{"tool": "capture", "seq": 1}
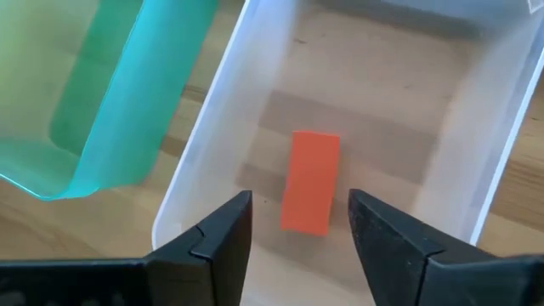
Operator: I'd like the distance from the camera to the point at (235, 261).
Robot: ~7.7 cm
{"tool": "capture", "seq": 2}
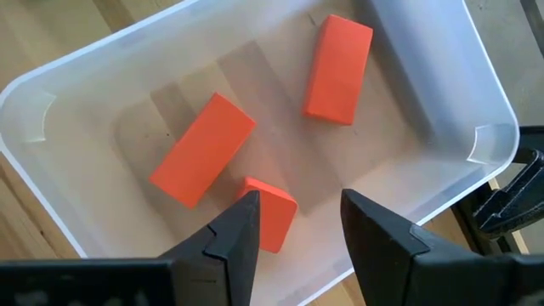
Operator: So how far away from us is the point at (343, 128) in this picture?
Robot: ~18.4 cm
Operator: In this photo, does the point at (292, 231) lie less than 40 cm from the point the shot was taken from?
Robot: yep
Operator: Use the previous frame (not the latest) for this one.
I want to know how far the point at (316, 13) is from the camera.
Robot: ~19.8 cm
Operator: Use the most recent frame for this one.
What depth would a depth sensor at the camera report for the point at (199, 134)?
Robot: ~15.2 cm
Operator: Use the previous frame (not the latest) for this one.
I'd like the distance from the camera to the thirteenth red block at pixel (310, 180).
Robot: ~16.9 cm
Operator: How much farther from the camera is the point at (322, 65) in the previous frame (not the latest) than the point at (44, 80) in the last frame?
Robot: 9.7 cm
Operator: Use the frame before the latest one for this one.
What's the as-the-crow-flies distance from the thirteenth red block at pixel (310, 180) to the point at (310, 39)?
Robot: ~10.2 cm
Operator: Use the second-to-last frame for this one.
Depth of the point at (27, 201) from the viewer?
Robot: ~23.5 cm
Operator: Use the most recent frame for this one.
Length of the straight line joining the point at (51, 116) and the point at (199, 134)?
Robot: ~8.4 cm
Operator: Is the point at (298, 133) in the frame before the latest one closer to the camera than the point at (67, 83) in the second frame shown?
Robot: nope
